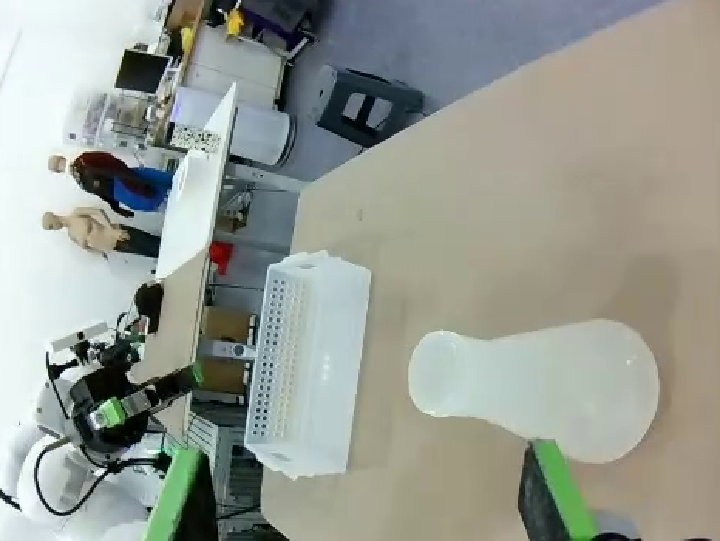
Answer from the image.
The range from the camera to the empty frosted conical flask at 544,384 is 31.2cm.
Looking at the spot at 502,50 and the spot at 396,61, the one further back is the spot at 396,61.
The camera depth at the spot at 387,313 is 67.7cm.
The spot at 258,251 and the empty frosted conical flask at 544,384 are 393.0cm apart.
Looking at the spot at 547,167 and the spot at 258,251, the one further back is the spot at 258,251.
Measured from the camera, the spot at 657,401 is 33.4cm away.
The camera is separated from the spot at 641,119 by 40.0cm.
